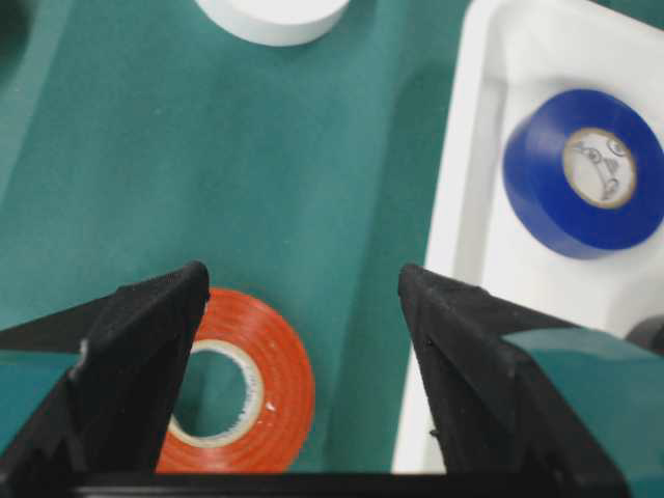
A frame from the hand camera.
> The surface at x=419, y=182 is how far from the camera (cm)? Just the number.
29.5
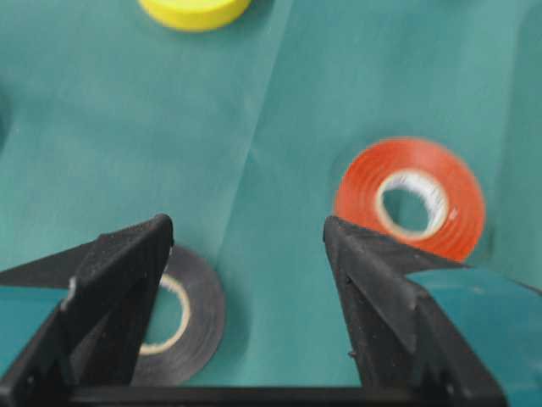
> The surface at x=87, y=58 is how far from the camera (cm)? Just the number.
31.5
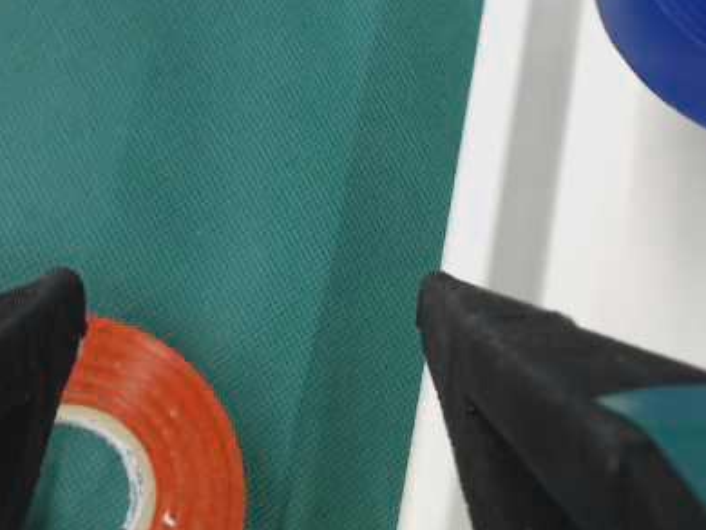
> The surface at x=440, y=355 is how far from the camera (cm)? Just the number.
14.5
